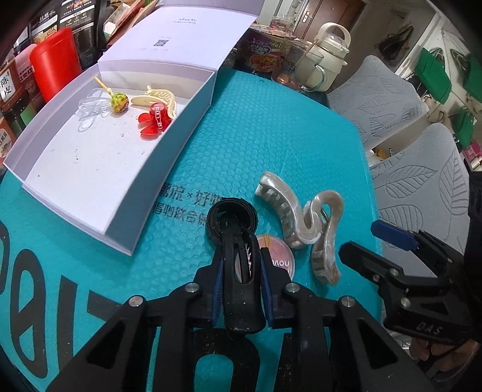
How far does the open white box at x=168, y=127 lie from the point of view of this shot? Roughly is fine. 13 centimeters
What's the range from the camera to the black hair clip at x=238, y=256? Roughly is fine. 11 centimeters
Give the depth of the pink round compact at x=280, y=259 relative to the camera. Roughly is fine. 16 centimeters
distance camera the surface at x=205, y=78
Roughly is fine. 20 centimeters
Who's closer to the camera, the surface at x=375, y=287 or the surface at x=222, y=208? the surface at x=222, y=208
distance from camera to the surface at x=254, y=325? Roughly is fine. 8 centimeters
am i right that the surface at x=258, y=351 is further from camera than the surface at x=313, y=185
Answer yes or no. no
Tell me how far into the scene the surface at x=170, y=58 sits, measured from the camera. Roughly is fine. 18 centimeters
